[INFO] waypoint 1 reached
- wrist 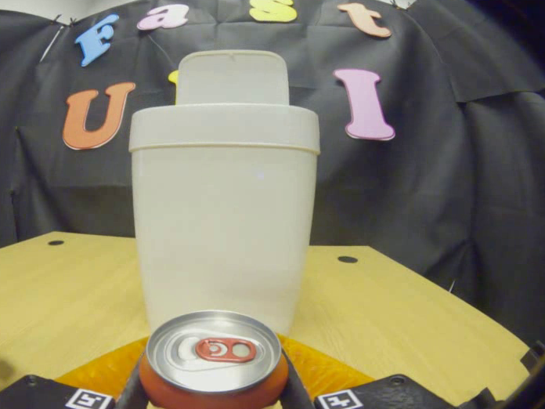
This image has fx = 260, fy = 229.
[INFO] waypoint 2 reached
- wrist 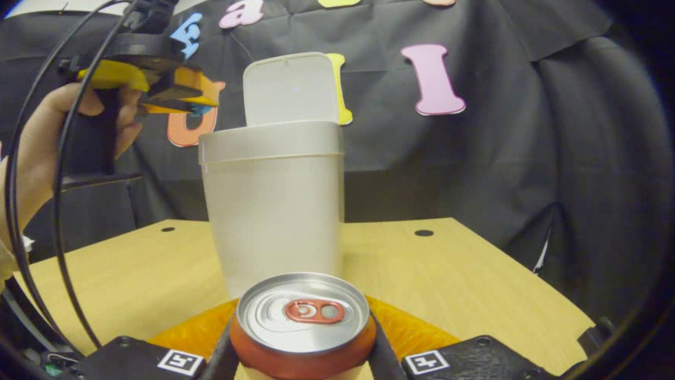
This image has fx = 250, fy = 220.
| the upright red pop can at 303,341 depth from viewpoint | 0.078 meters |
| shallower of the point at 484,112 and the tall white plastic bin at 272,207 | the tall white plastic bin at 272,207 |
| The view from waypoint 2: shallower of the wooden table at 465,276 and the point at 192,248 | the wooden table at 465,276 |
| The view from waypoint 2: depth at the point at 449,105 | 0.663 meters |
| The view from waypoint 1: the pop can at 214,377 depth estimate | 0.072 meters |
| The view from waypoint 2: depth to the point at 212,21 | 0.810 meters |
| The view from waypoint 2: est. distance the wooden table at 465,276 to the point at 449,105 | 0.556 meters |
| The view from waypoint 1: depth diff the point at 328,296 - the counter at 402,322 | 0.100 meters |
